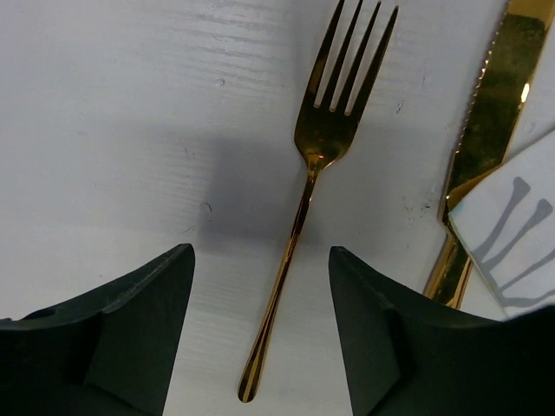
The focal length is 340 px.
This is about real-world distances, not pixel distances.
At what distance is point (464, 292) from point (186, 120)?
0.15 m

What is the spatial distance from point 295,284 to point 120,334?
0.10m

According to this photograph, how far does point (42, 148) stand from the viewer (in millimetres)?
145

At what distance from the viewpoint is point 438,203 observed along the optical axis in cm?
14.2

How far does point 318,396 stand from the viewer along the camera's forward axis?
0.20 m

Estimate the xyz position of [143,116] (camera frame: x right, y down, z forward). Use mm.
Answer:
(-52, -39, 136)

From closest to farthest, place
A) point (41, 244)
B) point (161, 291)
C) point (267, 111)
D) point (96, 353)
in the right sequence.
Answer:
point (96, 353), point (161, 291), point (267, 111), point (41, 244)

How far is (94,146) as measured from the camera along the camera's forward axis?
14.3 centimetres

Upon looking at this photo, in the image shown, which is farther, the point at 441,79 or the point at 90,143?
the point at 90,143

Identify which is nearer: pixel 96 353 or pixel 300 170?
pixel 96 353

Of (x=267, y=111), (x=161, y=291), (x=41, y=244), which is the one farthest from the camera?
(x=41, y=244)

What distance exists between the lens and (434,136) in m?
0.13

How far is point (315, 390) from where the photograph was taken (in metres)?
0.20

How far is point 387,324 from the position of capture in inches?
2.94

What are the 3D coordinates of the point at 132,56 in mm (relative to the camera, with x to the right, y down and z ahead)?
(-53, -59, 127)

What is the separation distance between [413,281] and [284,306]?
0.208 feet

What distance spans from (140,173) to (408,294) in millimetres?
116

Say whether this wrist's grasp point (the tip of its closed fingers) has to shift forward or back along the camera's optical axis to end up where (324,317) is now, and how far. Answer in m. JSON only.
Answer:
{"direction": "forward", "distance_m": 0.024}

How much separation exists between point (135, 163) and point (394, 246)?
11.9cm

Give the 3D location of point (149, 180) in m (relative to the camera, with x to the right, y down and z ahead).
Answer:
(-0.054, -0.014, 0.148)

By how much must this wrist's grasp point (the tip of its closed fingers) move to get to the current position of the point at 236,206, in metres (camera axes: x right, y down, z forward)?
(-0.011, -0.020, 0.001)

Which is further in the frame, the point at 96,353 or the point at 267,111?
the point at 267,111

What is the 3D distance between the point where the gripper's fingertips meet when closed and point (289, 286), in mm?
29

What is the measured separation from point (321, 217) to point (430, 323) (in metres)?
0.09

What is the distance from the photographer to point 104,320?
0.238 feet

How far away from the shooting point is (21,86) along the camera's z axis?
5.28 inches

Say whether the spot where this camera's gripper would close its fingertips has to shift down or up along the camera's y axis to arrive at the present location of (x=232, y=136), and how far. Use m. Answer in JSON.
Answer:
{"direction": "up", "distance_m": 0.048}
